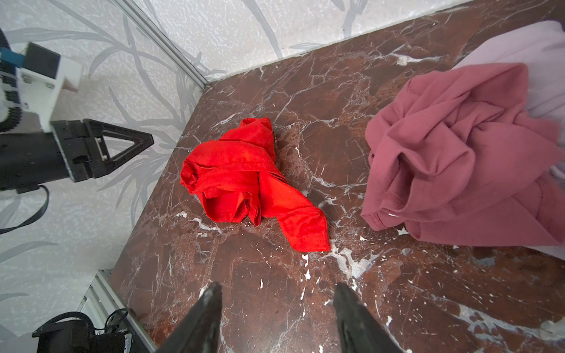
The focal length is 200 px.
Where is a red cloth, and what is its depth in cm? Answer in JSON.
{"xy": [462, 157], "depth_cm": 18.4}
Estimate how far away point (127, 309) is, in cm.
47.5
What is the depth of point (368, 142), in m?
0.316
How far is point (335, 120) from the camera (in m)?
0.390
